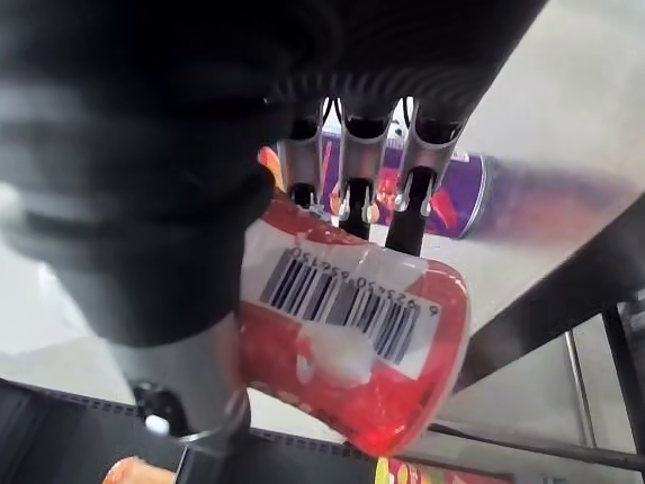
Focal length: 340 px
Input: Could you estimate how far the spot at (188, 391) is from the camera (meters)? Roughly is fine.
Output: Roughly 0.07 m.
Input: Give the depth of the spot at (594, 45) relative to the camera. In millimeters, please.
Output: Roughly 169 mm.
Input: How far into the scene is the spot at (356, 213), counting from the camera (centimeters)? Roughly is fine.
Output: Roughly 16 cm.
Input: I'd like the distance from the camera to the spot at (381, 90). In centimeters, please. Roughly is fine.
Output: Roughly 7 cm.
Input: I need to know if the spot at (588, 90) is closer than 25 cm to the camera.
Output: Yes.
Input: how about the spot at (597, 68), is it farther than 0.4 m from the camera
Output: No.
